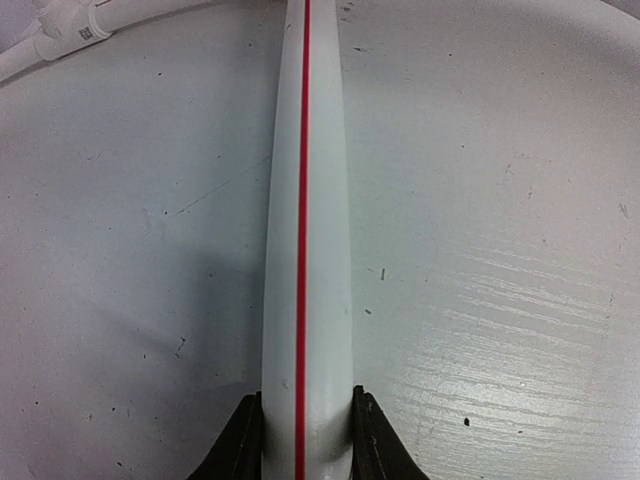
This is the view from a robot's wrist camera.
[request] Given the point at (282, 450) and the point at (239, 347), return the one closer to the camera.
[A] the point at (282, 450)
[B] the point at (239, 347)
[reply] [A] the point at (282, 450)
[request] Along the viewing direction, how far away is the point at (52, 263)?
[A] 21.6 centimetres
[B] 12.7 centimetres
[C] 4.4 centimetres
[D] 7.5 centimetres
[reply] [B] 12.7 centimetres
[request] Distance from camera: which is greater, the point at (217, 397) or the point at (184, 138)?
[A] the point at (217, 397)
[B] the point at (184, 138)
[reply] [B] the point at (184, 138)
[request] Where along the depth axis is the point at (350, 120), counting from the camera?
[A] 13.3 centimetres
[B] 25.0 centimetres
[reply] [A] 13.3 centimetres
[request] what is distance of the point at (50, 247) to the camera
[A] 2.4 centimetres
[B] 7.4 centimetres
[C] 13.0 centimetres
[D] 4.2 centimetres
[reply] [C] 13.0 centimetres
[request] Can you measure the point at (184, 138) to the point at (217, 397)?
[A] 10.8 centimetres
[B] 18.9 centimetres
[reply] [A] 10.8 centimetres
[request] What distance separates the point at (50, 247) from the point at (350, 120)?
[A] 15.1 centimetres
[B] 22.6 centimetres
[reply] [A] 15.1 centimetres
